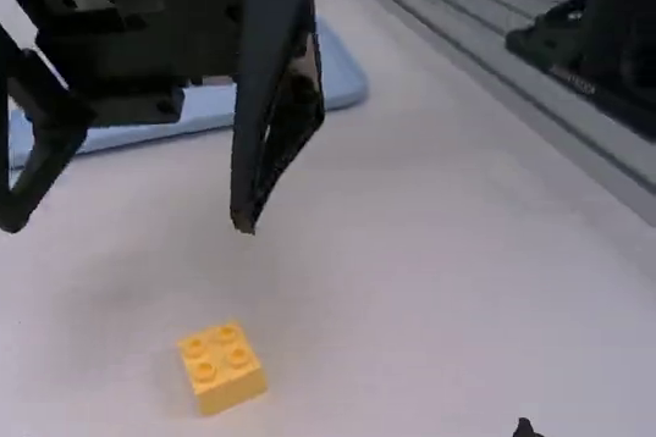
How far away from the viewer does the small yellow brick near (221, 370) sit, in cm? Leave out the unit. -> 21.7
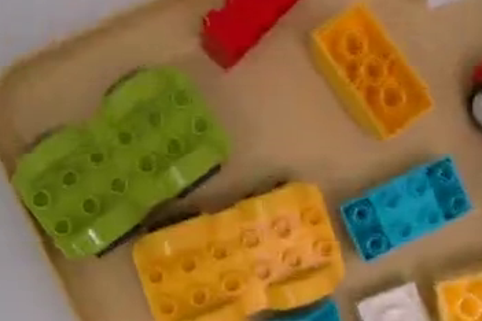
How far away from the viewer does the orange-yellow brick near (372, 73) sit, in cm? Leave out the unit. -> 27.1
